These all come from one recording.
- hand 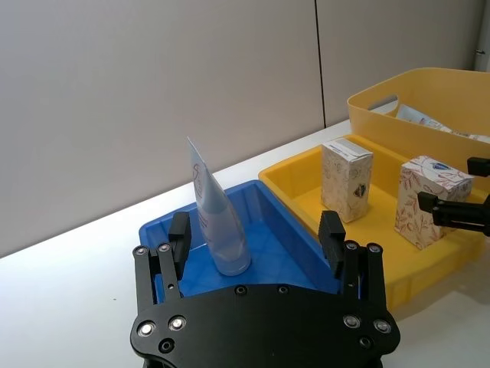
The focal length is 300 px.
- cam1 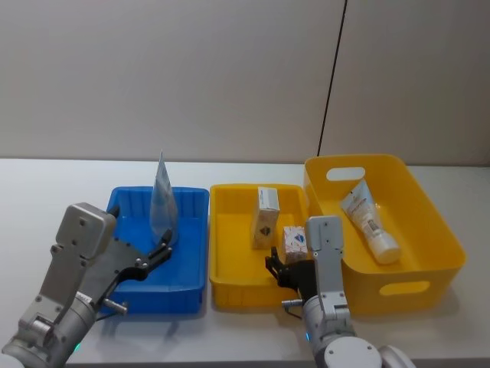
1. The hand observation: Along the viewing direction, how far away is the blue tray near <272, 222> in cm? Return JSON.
{"result_cm": 40.8}
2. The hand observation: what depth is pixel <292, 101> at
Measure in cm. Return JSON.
{"result_cm": 60.2}
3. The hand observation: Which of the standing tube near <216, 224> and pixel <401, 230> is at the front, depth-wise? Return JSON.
{"result": "standing tube near <216, 224>"}
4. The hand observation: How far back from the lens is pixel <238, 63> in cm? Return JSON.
{"result_cm": 51.3}
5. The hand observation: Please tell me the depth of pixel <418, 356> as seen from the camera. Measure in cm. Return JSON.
{"result_cm": 26.8}
